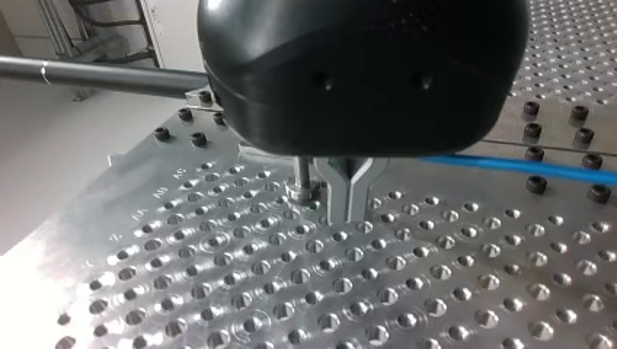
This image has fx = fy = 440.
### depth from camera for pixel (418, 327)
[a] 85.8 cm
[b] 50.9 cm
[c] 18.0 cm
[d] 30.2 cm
c

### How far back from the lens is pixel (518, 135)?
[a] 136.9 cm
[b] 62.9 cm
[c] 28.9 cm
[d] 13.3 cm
c

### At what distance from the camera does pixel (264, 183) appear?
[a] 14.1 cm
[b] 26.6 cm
b

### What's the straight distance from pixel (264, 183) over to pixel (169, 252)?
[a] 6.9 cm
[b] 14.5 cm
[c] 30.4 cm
a

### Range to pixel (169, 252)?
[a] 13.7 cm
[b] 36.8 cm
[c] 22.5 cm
c

